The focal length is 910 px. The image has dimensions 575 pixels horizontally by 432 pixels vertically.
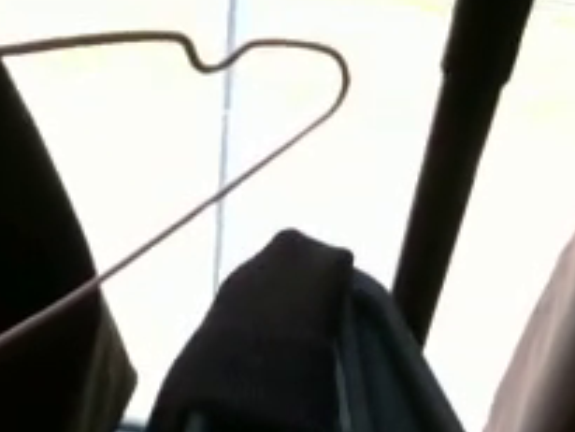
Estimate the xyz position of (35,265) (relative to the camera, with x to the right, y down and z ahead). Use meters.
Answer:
(-0.157, 0.031, 0.565)

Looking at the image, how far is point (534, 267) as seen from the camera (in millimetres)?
1159

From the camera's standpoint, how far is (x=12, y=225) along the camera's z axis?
1.801 ft

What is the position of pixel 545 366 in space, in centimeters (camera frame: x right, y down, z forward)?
(23.4, 13.6, 82.8)

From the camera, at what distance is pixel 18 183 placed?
0.546 metres

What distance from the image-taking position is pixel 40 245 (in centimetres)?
56.5

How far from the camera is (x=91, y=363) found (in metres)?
0.638

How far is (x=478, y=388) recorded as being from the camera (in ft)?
4.420

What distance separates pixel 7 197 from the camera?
54.3cm

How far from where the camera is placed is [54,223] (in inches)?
22.43

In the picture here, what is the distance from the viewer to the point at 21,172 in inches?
21.50
